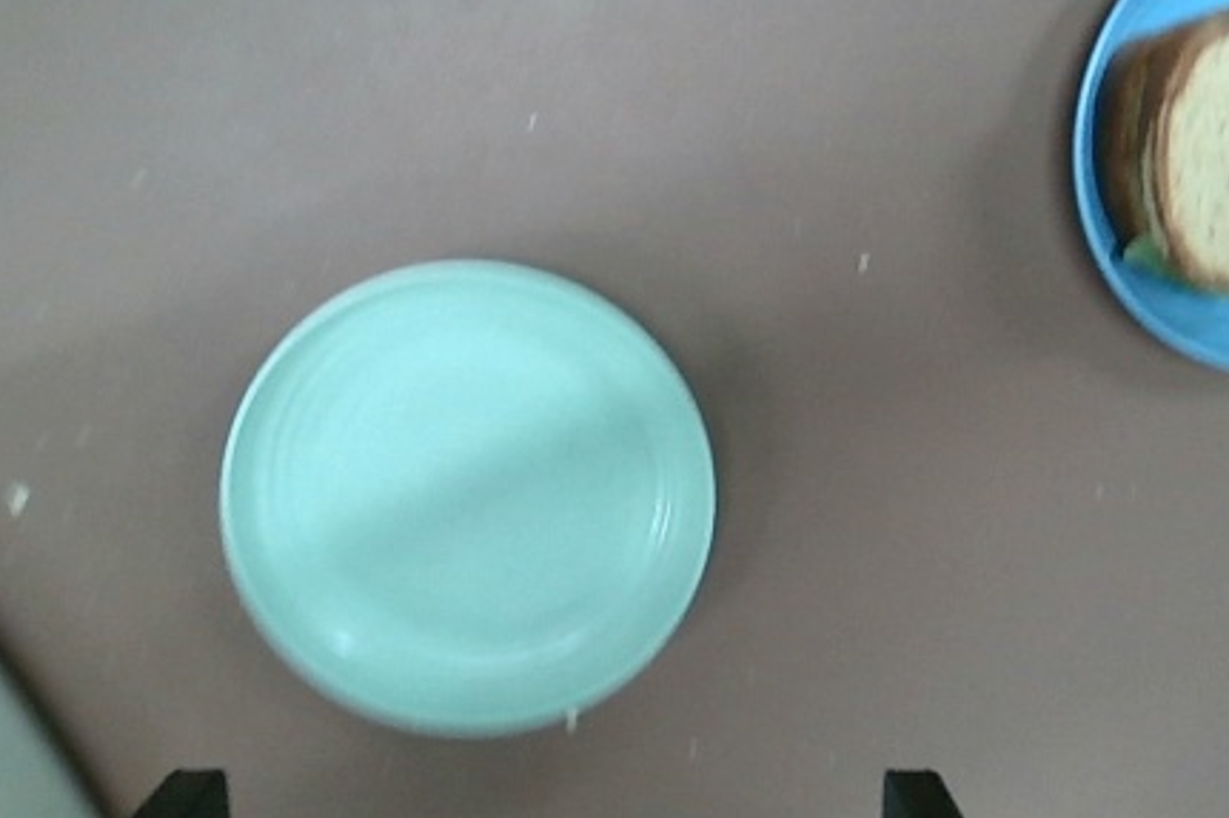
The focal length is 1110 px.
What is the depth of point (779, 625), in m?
0.498
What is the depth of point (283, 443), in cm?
44.8
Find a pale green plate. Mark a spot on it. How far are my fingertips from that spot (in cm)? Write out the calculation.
Where the fingertips would meet: at (561, 791), depth ≈ 16.4 cm
Pale green plate: at (471, 483), depth ≈ 46.5 cm
Forward = object depth - fingertip depth = 46.5 - 16.4 = 30.1 cm
Right of the fingertips ≈ -5.7 cm
Down from the fingertips ≈ -1.7 cm
Distance = √(forward² + right² + down²) = √(30.1² + (-5.7)² + (-1.7)²) = 30.7 cm
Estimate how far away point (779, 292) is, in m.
0.465
